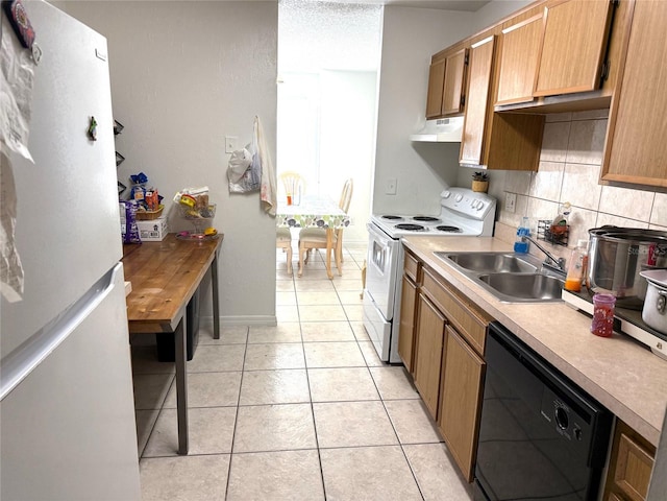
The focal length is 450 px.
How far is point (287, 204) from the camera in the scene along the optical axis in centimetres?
473

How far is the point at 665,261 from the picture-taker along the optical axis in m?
1.29

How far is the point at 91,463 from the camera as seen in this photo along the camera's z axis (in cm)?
90

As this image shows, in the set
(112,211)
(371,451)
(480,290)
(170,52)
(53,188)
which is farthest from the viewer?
(170,52)

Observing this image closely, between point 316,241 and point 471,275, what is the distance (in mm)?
2880

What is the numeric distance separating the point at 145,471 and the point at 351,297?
2531mm

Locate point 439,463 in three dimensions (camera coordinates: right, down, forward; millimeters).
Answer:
(475, 958, 2025)

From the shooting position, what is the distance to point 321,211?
14.4 ft

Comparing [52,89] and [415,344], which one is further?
[415,344]

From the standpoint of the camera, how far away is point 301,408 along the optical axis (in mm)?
2414

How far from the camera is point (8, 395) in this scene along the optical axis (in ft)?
1.99

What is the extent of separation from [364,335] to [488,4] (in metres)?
2.39

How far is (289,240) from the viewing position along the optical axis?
15.3 ft

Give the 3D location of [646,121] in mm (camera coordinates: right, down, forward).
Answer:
(885, -364, 1273)

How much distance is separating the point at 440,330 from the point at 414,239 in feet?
2.27

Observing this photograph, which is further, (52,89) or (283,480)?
(283,480)

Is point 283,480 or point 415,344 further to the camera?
point 415,344

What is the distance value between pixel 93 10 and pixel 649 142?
3.13m

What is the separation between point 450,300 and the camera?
1.97m

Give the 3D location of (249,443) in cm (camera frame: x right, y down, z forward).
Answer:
(-40, 91, 212)

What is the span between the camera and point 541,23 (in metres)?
1.82

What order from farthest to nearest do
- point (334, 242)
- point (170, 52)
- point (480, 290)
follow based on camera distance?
point (334, 242)
point (170, 52)
point (480, 290)

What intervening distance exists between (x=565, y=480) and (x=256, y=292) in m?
2.56
